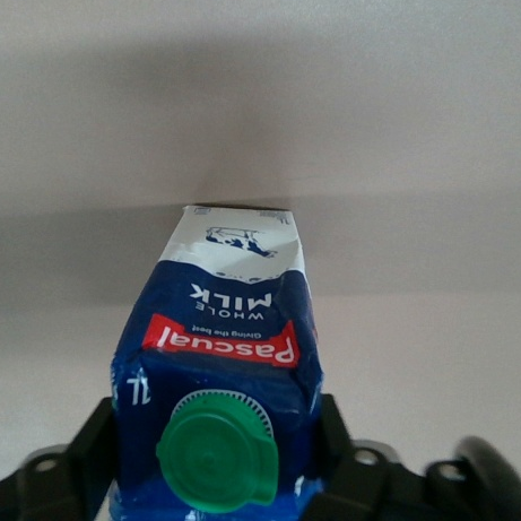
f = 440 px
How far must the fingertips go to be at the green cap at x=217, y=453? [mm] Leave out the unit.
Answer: 43
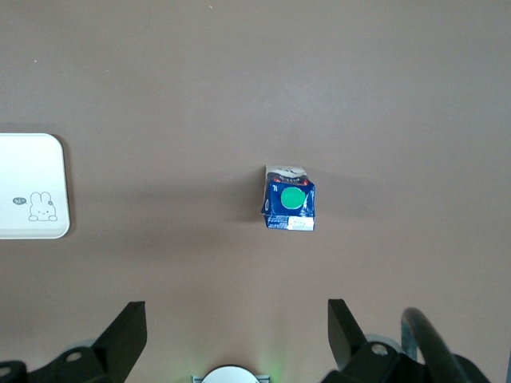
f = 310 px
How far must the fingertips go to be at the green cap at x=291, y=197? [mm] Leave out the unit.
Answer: 305
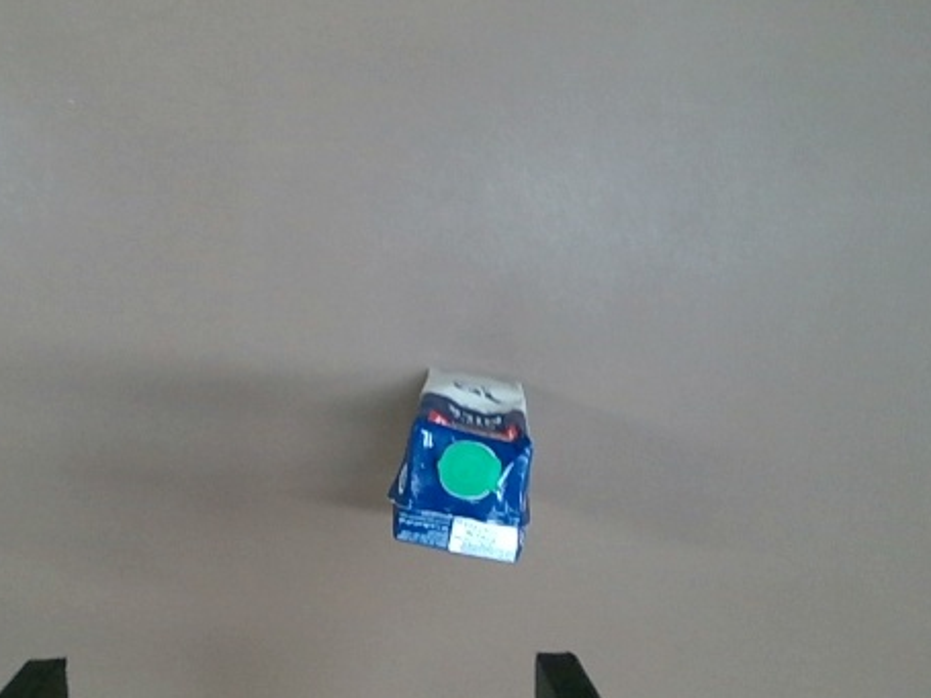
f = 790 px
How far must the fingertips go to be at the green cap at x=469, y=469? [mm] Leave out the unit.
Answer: 296
